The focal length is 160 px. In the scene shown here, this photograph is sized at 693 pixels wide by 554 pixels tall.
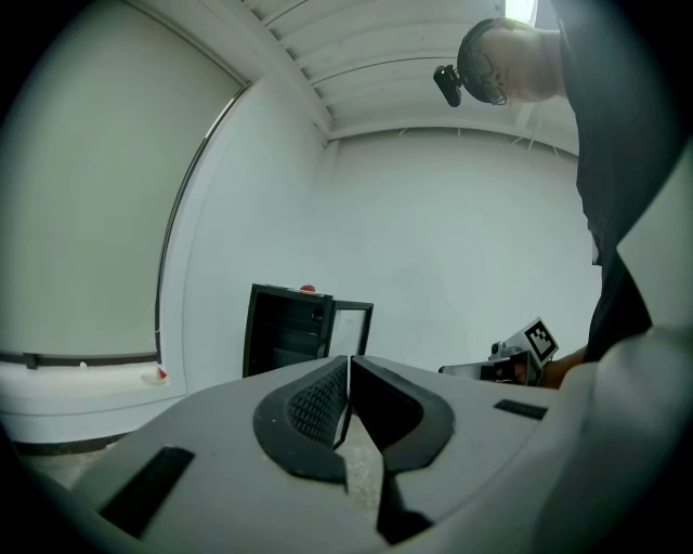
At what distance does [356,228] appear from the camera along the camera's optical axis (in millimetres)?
1357

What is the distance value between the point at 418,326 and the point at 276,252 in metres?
1.21

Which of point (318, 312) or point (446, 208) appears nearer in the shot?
point (318, 312)

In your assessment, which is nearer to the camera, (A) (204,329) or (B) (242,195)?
(A) (204,329)

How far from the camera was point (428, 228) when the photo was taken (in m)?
1.15

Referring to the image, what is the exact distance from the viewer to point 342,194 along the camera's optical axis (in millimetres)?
1446

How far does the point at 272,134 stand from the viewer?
96.1cm

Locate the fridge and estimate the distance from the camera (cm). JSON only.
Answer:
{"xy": [285, 331], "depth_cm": 90.0}

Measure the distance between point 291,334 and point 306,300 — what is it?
1.103ft

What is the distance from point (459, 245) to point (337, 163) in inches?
55.61

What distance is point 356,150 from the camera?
57.63 inches

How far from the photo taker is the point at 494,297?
3.073ft

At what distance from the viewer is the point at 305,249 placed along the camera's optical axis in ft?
4.90

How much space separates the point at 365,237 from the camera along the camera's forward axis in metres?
1.32

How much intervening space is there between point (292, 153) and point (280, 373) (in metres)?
1.65

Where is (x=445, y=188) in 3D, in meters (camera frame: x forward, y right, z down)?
(1.125, 0.805, -0.722)

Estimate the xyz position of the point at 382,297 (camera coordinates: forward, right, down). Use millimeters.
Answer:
(1217, 271, 155)

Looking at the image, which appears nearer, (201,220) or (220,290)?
(201,220)
